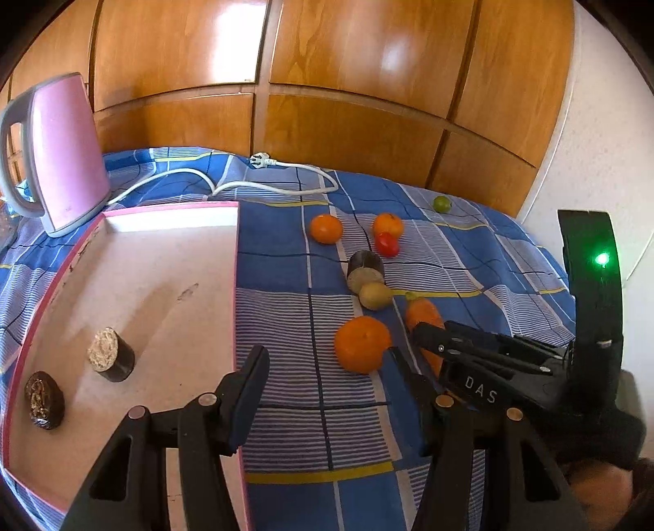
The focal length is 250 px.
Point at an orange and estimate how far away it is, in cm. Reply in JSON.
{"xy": [362, 340], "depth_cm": 16.1}
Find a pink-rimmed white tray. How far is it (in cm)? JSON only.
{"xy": [153, 273], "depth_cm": 19.9}
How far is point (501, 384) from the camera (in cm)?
8.2
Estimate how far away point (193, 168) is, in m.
0.38
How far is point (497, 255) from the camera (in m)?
0.32
